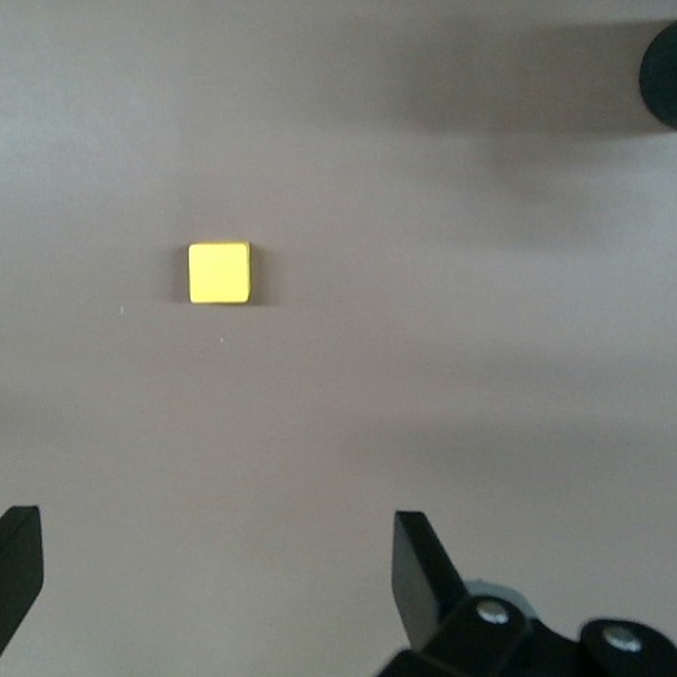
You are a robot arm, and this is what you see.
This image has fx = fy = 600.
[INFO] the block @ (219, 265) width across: 5.1 cm
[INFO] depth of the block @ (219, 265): 50.9 cm
